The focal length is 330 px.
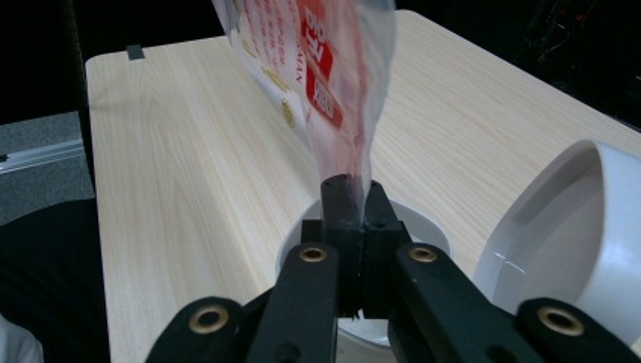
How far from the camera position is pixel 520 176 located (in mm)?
346

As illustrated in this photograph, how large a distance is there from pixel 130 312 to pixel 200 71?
1.115ft

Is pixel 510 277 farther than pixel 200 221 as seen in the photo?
No

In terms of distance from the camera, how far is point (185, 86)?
43.1 cm

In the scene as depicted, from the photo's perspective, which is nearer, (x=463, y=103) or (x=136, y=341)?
(x=136, y=341)

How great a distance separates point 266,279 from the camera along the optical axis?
250 millimetres

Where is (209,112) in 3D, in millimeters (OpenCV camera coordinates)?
(-133, -82, 394)

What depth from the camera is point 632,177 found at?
81mm

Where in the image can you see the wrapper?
(331, 83)

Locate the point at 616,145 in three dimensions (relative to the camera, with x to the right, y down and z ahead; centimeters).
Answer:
(35.5, -4.2, 39.1)

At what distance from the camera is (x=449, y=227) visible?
29.4 centimetres

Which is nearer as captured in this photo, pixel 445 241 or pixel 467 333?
pixel 467 333

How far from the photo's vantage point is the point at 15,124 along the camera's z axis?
4.201ft

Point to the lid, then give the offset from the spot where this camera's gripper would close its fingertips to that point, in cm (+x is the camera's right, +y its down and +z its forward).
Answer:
(575, 227), offset (8.2, 1.0, 0.4)

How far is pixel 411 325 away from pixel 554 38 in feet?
6.73

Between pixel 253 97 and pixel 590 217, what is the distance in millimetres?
376

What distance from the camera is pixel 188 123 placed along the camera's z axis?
1.239 ft

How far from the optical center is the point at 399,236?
0.08 meters

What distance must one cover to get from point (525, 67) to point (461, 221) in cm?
168.6
